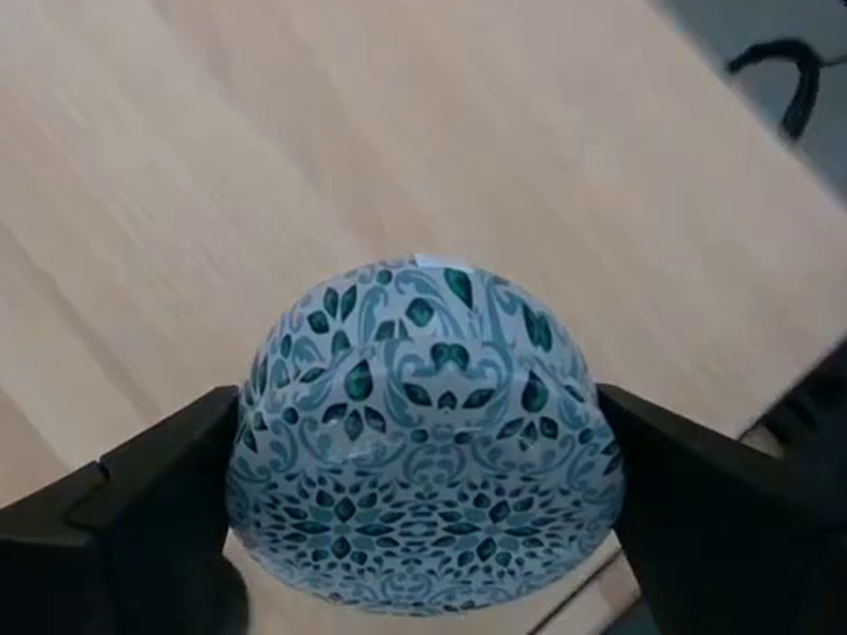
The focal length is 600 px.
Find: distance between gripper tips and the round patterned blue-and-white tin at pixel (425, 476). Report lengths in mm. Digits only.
27

